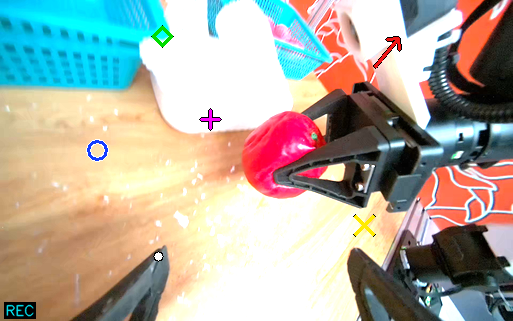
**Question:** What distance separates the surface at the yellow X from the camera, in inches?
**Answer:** 15 inches

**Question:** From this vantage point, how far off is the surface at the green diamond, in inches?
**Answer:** 8 inches

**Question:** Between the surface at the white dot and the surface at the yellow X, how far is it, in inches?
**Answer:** 17 inches

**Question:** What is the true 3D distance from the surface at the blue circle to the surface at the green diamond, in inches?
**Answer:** 6 inches

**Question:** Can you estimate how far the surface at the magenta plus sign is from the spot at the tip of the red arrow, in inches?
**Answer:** 8 inches

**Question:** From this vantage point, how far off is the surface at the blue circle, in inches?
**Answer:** 8 inches

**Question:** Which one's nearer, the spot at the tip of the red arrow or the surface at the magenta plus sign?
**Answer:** the spot at the tip of the red arrow

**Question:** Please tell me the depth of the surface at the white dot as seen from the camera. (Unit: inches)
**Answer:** 3 inches

